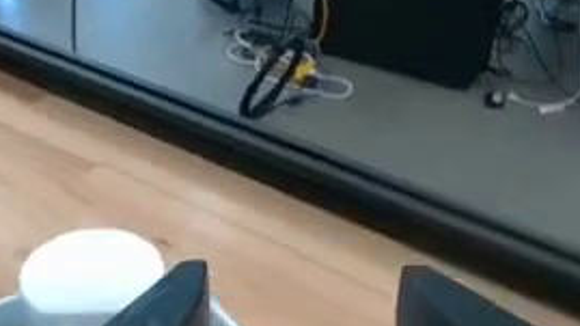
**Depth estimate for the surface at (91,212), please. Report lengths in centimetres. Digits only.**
31.4

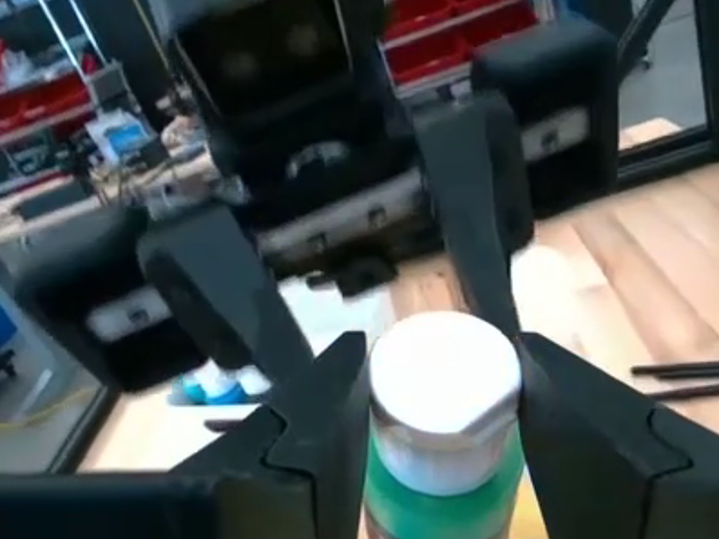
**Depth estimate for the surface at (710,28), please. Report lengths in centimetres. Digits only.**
56.5

